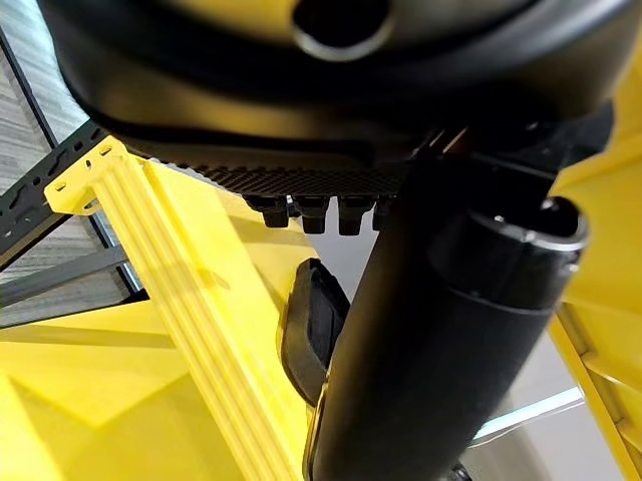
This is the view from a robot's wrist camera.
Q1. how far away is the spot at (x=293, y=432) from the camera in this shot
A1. 23.4 centimeters

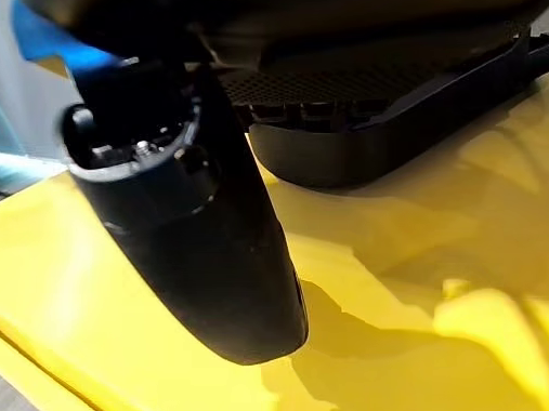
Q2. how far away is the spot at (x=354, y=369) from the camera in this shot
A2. 11.0 centimeters

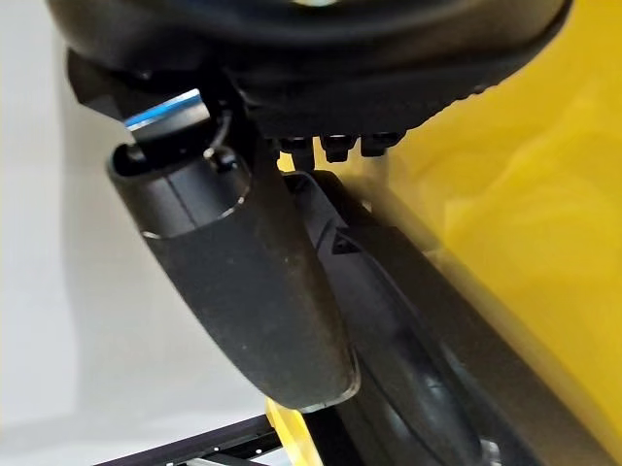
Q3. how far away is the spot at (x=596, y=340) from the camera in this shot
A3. 9.6 centimeters

